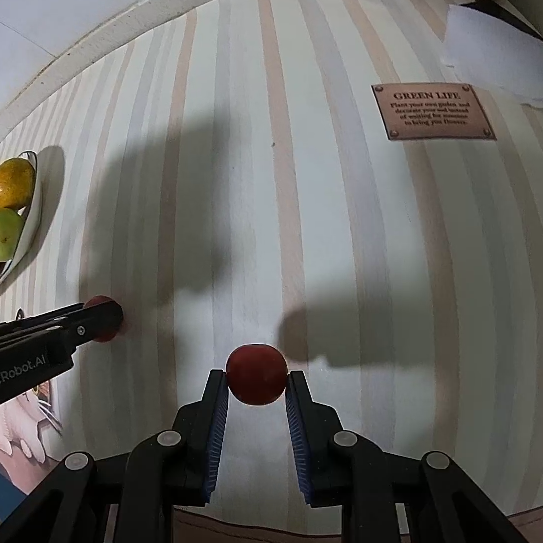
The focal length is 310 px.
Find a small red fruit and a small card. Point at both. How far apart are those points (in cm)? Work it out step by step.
Small red fruit: at (256, 370), depth ≈ 11.0 cm
Small card: at (417, 111), depth ≈ 14.5 cm
Gap in the image plane ≈ 17.3 cm
Depth gap = 14.5 − 11.0 = 3.5 cm
Distance = √(gap in the image plane² + depth gap²) = √(17.3² + 3.5²) = 17.7 cm
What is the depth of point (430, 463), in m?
0.062
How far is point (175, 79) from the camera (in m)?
0.213
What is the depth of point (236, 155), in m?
0.183
